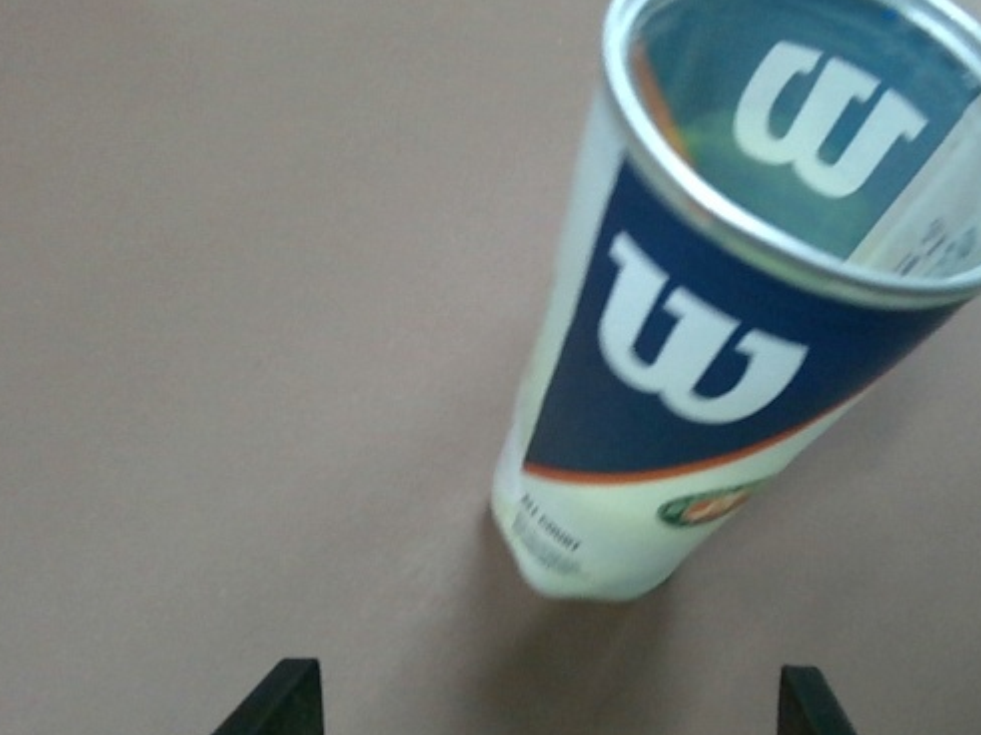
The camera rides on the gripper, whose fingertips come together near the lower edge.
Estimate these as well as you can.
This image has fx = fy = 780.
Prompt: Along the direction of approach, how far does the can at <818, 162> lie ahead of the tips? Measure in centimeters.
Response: I'd say 1.5 centimetres.

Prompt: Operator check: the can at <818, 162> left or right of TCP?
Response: Right, judging by the image.

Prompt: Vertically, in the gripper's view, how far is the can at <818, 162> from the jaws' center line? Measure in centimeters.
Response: A correction of 11.7 centimetres up.

